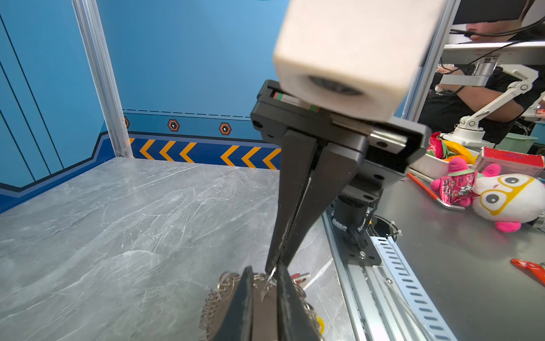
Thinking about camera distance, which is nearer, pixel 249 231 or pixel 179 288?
pixel 179 288

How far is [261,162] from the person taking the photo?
735mm

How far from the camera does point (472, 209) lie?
0.507m

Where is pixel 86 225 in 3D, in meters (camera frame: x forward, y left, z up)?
(0.394, 0.370, -0.114)

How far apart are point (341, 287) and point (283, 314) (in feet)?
0.994

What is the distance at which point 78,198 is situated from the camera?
47.2cm

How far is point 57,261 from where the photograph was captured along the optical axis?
0.320 m

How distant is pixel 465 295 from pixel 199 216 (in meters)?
0.494

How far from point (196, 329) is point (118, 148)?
2.379 feet

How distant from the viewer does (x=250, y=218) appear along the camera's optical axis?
439 mm

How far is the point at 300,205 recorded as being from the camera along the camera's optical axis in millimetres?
115

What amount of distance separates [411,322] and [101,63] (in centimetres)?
97.3

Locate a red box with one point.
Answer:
(513,160)

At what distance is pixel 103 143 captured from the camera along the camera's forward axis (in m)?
0.684

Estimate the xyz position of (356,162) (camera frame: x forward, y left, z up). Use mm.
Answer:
(101, -48, 2)

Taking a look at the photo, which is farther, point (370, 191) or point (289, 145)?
point (370, 191)

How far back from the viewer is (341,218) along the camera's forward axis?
1.321 feet

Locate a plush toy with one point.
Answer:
(507,200)

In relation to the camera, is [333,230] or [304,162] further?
[333,230]
